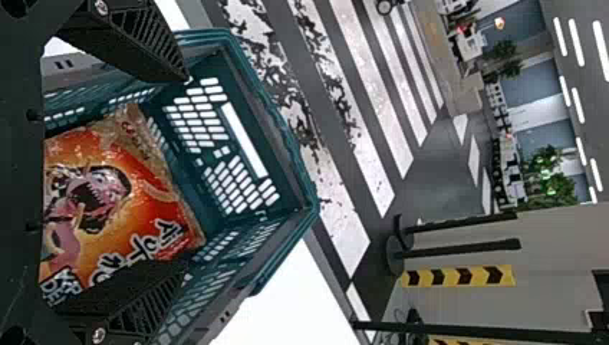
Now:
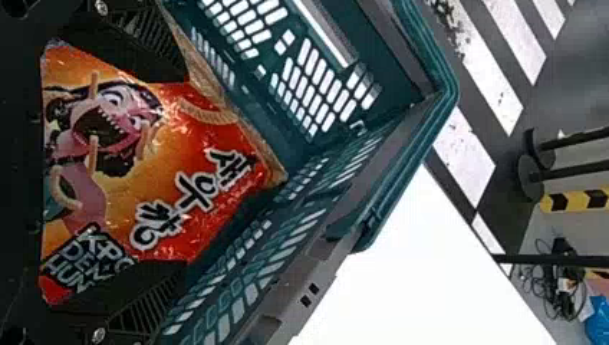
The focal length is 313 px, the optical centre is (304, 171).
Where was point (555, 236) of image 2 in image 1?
[409, 307]
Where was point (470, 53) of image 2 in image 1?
[360, 146]
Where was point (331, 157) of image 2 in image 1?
[240, 232]
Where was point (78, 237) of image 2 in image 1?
[55, 276]
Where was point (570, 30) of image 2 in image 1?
[431, 142]
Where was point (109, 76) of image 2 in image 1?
[99, 161]
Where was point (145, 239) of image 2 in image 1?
[99, 281]
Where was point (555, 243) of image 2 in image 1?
[409, 313]
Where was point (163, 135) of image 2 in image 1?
[128, 207]
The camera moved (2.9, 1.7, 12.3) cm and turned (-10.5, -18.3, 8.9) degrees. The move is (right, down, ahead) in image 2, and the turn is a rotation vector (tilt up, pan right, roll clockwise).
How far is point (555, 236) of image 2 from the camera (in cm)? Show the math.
In image 1: (409, 307)
Lens distortion: small
With the camera's turn undone = (409, 307) rotated by (10.5, 18.3, -8.9) degrees = (546, 234)
Disparity in x = 546 - 555 = -9 px, too small to triangulate
Depth ≈ 212.6 cm
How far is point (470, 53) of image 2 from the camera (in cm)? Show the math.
In image 1: (360, 146)
Lens distortion: small
With the camera's turn undone = (360, 146) rotated by (10.5, 18.3, -8.9) degrees = (467, 61)
Disparity in y = 61 - 53 = 8 px, too small to triangulate
Depth ≈ 205.9 cm
